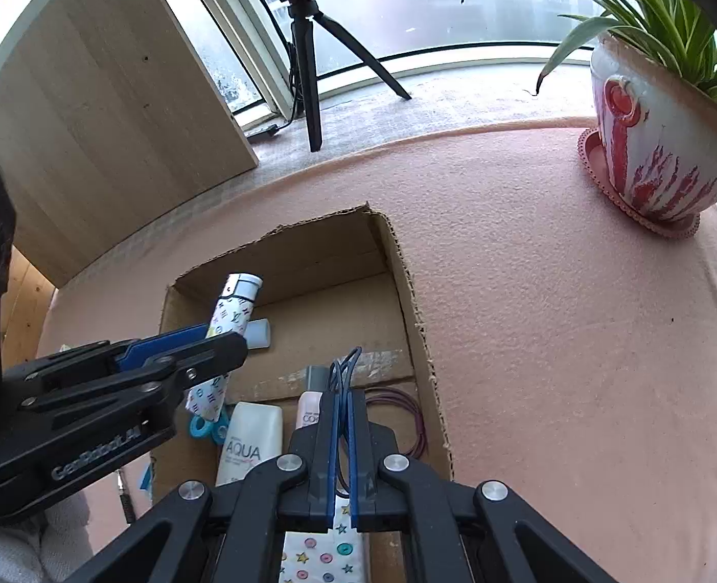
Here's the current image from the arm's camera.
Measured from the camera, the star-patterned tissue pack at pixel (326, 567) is 0.117 m away.
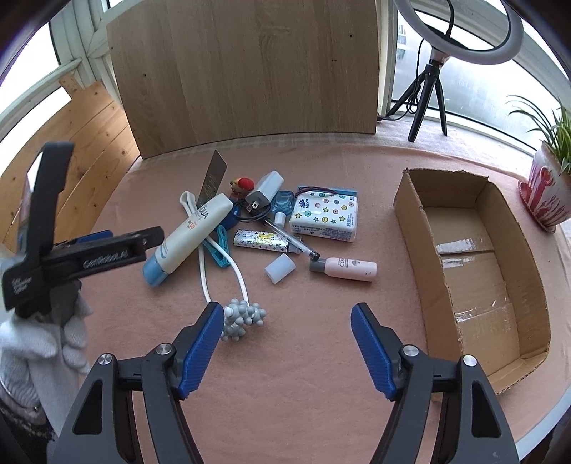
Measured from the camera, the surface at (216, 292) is 0.229 m away.
